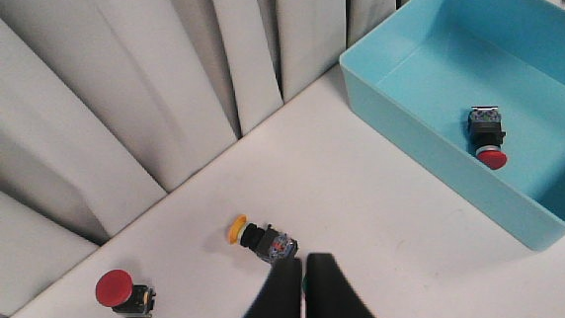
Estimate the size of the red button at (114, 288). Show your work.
Real span: about 3.6 cm
Edge pixels: (114, 270), (114, 305)
Apparent span = 305 - 270 = 35 px
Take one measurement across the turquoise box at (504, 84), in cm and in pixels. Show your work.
Real span: about 24.6 cm
Edge pixels: (436, 174), (562, 10)
Apparent span = sqrt((562 - 436)^2 + (174 - 10)^2) = 207 px
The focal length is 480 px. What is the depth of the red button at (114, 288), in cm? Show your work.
Depth = focal length * real span / apparent span = 480 * 3.6 / 35 = 49.4 cm
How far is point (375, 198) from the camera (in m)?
0.60
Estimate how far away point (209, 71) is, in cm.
53.7
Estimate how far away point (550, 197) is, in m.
0.57
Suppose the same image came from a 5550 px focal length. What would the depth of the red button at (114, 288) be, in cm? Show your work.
Depth = focal length * real span / apparent span = 5550 * 3.6 / 35 = 570.9 cm
